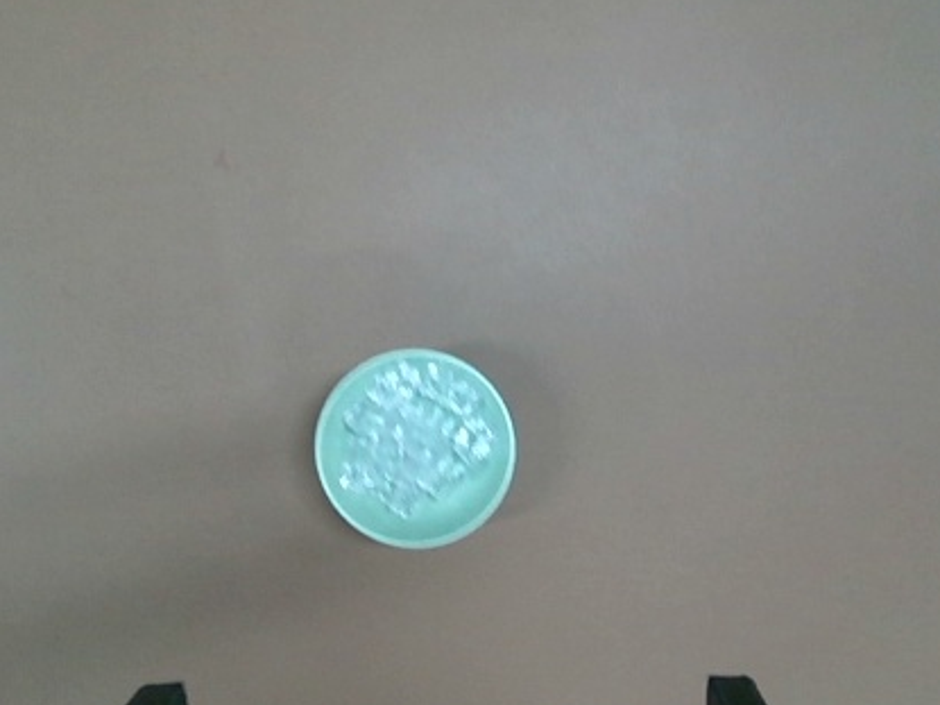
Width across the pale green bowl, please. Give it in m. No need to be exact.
0.14
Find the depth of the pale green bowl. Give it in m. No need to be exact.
0.62
